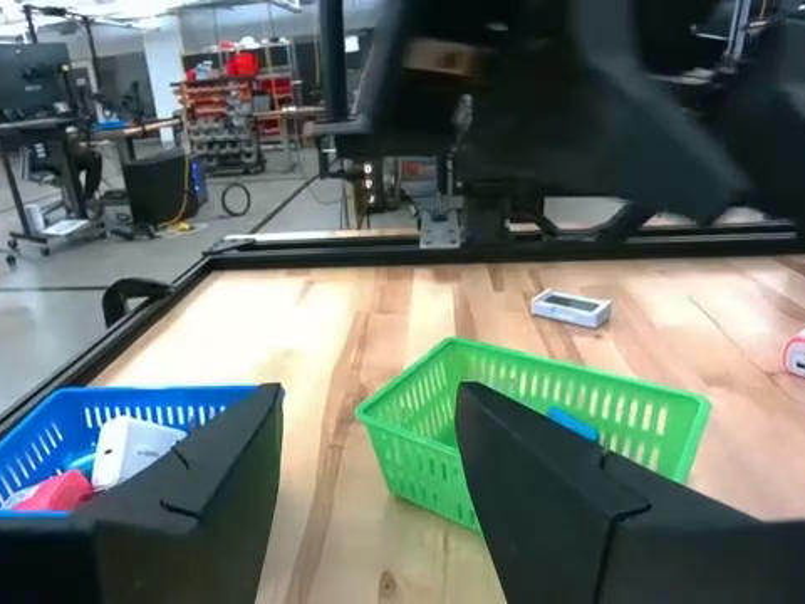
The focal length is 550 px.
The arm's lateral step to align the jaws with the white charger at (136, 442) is 11.4 cm to the left.
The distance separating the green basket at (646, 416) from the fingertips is 24.5 cm.
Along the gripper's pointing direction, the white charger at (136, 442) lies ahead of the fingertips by 15.8 cm.
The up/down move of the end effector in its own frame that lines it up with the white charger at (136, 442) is 11.6 cm down.
